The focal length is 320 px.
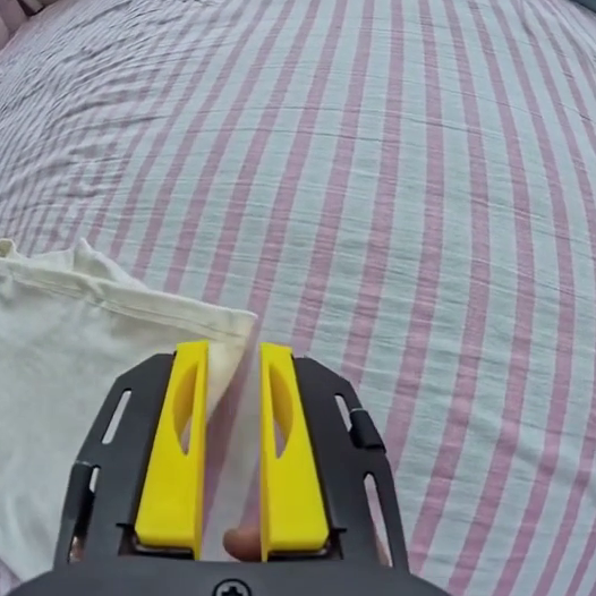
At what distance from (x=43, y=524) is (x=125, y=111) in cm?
44.3

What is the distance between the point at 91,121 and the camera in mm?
323

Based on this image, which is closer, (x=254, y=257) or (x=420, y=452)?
(x=420, y=452)

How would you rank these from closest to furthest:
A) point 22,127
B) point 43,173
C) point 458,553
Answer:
point 458,553
point 43,173
point 22,127

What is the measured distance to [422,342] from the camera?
18.9cm

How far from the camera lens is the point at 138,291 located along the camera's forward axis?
0.202 m

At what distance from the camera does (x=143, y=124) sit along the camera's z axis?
29.5cm

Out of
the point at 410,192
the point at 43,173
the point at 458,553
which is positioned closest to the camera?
the point at 458,553

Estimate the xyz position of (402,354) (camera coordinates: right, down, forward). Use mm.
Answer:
(65, 32, 189)

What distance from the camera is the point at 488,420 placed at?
0.167 meters

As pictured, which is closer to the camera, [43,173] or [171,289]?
[171,289]

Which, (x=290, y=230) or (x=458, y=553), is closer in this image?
(x=458, y=553)

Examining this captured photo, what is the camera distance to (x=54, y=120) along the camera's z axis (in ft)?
1.172

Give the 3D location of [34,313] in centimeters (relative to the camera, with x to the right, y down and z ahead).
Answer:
(-24.2, 0.5, 22.7)

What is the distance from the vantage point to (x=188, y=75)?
312mm

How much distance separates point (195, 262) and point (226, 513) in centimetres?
18.0

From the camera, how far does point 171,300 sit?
0.197 metres

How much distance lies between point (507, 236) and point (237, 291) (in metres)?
0.197

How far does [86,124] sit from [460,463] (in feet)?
1.692

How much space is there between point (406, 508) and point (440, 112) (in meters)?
0.304

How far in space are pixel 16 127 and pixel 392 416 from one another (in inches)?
28.73

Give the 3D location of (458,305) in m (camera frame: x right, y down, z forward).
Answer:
(0.103, 0.002, 0.194)

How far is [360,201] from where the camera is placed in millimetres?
226
